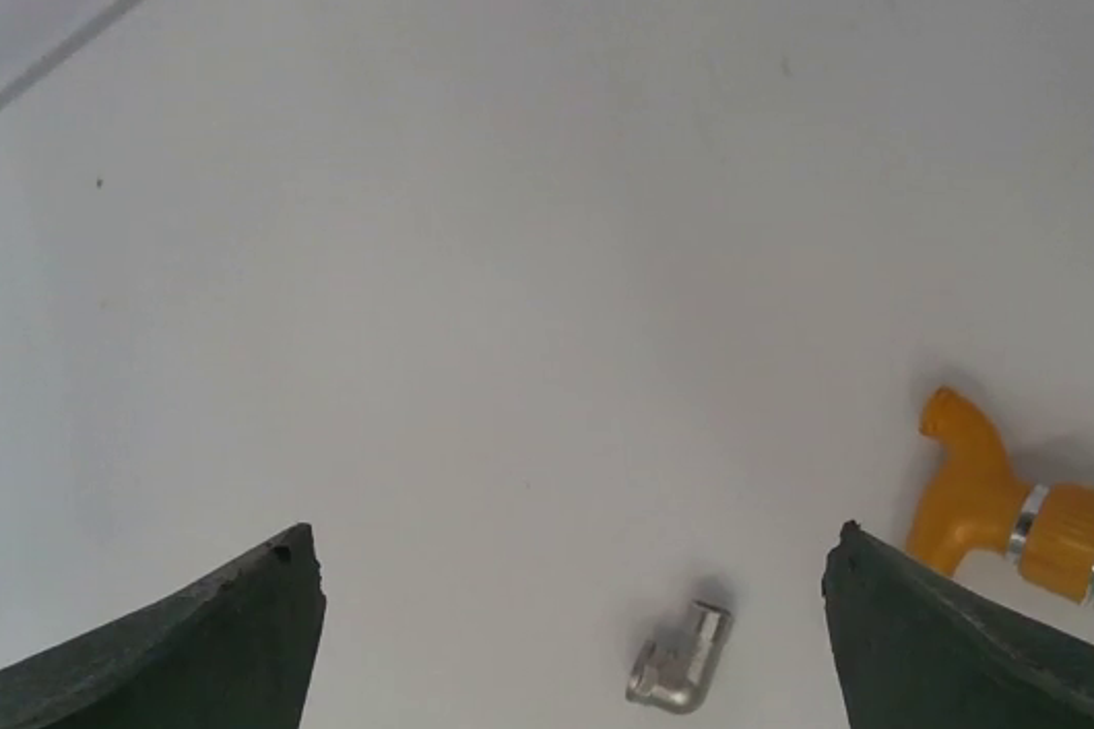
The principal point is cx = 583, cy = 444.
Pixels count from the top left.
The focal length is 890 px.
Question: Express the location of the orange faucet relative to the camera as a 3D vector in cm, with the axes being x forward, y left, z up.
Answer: (28.8, -15.9, -2.8)

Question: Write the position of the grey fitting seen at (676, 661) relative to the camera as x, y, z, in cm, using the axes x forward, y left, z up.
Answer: (36.1, -3.7, -8.8)

